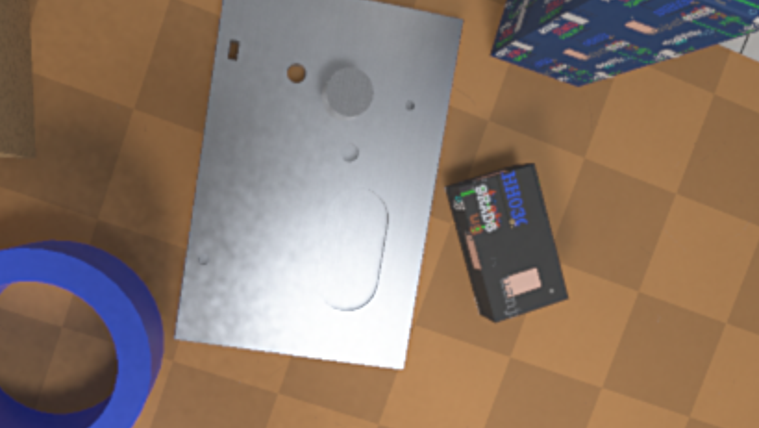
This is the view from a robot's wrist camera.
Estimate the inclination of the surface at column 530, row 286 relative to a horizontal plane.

0 degrees.

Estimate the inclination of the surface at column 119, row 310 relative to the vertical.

89 degrees.

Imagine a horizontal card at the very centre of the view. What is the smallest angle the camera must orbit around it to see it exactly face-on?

11 degrees.

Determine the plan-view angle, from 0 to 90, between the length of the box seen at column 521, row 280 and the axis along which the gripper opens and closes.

73 degrees.

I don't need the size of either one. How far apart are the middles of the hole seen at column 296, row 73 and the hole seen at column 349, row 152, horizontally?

4.7 centimetres.

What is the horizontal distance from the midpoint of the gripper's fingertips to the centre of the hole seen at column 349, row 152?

8.2 centimetres.

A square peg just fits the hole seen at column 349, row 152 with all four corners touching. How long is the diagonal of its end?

1.0 centimetres.

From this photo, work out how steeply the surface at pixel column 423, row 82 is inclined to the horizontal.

0 degrees.

